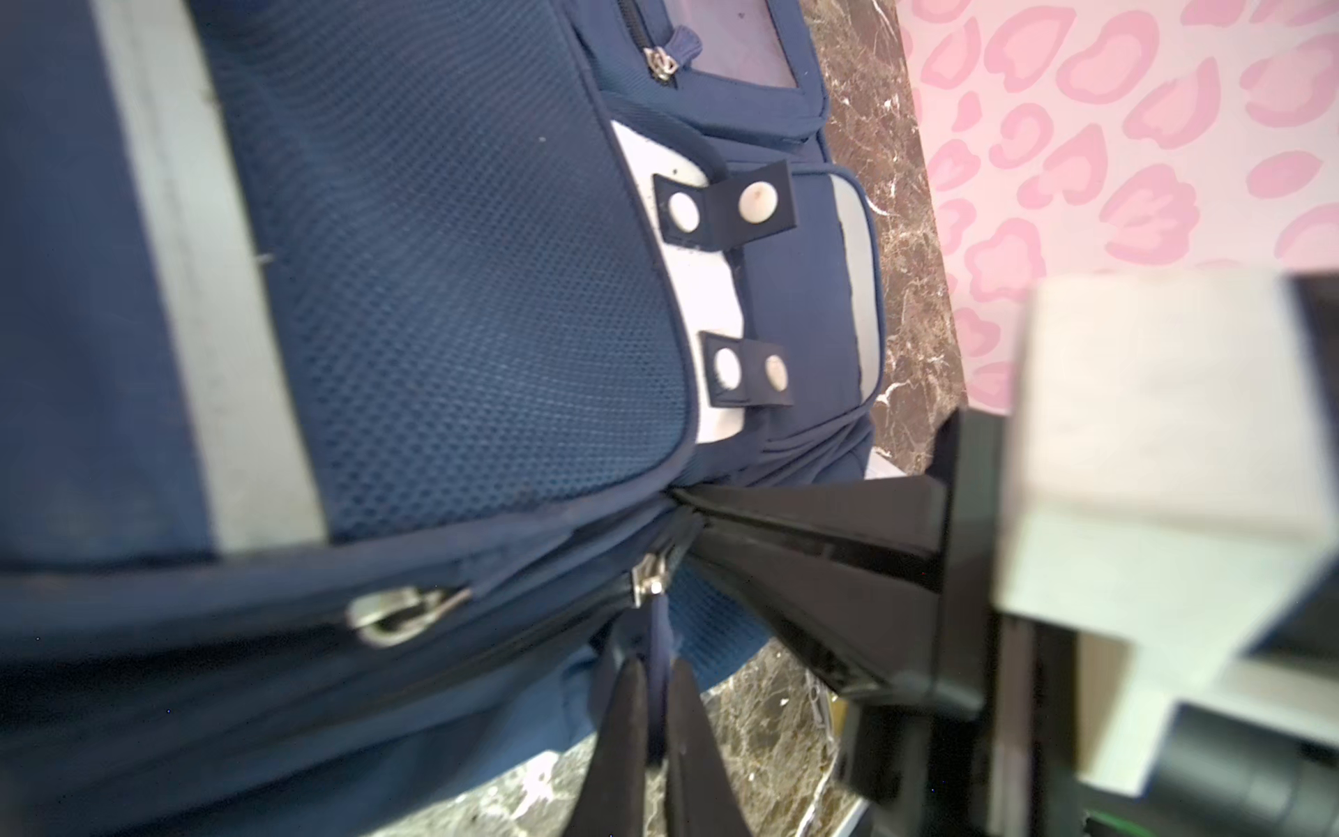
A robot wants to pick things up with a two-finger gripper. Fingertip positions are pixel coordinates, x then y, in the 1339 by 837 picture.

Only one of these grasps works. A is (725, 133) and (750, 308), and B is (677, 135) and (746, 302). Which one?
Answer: A

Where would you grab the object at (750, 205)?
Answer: [[713, 137], [776, 294]]

